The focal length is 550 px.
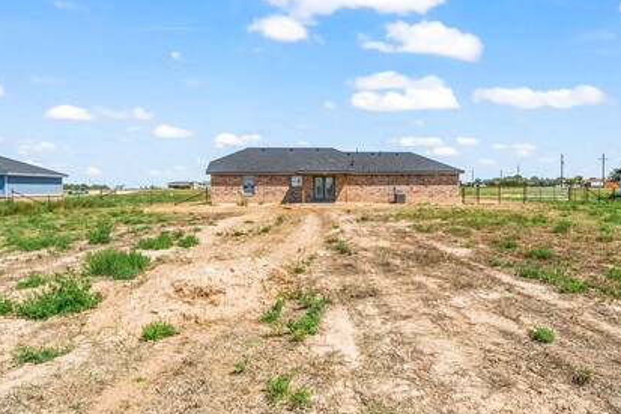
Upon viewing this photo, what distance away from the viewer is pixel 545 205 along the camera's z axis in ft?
136

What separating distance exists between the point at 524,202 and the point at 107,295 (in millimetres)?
39415

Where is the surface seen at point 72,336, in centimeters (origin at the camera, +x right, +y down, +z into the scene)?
(-387, 211, 933)

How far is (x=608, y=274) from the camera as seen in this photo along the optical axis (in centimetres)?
1331

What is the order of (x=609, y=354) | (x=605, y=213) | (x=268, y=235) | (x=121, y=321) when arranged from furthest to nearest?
(x=605, y=213) → (x=268, y=235) → (x=121, y=321) → (x=609, y=354)

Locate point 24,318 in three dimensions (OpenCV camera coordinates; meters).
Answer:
(-5.25, 2.05, 10.57)

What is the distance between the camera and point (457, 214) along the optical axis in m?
32.8

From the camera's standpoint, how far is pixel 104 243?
70.0 feet

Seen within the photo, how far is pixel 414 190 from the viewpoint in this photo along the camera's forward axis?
157 feet

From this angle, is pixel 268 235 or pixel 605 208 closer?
pixel 268 235

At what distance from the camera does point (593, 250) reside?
17.4m

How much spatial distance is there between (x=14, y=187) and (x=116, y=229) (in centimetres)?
3587

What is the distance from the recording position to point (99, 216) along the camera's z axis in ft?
114

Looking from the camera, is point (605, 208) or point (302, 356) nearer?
point (302, 356)

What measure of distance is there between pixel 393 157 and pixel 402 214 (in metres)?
18.7

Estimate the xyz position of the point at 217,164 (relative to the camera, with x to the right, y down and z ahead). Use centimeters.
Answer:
(-797, -364, 4810)

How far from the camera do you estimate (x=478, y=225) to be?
26034 millimetres

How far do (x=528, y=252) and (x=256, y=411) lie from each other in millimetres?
13002

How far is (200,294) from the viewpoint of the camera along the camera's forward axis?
10.6 meters

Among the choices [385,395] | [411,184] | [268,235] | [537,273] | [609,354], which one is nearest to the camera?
[385,395]

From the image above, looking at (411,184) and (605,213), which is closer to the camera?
(605,213)

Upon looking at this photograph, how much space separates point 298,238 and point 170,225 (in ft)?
29.7

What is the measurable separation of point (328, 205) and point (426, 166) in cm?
1024
